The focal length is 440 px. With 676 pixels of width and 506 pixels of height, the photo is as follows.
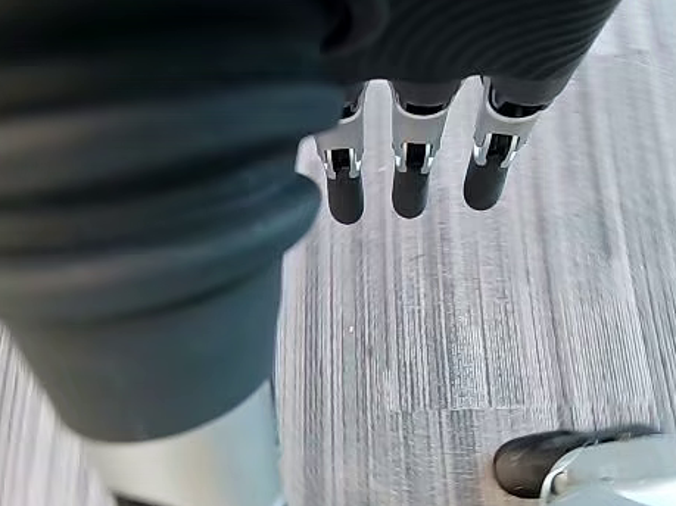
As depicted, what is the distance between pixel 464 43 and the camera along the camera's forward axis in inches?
2.80

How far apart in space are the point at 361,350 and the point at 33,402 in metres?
0.558

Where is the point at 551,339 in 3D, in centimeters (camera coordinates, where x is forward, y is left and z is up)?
(54.0, -27.0, -10.9)

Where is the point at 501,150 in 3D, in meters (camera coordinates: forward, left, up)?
(0.149, -0.057, 0.035)

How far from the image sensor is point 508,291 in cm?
57.1

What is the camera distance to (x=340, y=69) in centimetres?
6.5

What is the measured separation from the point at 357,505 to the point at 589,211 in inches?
19.19

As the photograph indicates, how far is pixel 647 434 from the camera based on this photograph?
1.585 ft

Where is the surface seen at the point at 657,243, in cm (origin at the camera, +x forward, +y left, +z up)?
(52.5, -40.2, 1.2)

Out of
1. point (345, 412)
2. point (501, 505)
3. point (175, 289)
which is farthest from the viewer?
point (345, 412)

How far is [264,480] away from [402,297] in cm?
55.1

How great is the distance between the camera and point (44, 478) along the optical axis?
72.7 centimetres

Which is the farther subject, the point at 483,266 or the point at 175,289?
the point at 483,266

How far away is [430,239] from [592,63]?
0.344 metres

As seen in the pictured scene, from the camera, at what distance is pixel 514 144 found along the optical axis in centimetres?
14.9

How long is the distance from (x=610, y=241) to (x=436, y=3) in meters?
0.590

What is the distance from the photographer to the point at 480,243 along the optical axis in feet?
1.959

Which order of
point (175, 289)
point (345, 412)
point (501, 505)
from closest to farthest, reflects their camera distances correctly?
point (175, 289) → point (501, 505) → point (345, 412)

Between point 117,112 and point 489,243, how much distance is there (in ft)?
1.955

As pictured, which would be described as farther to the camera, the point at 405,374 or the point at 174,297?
the point at 405,374

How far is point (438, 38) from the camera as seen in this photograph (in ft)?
0.227

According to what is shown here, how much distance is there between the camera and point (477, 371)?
1.836 ft

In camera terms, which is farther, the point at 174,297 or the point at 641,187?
the point at 641,187
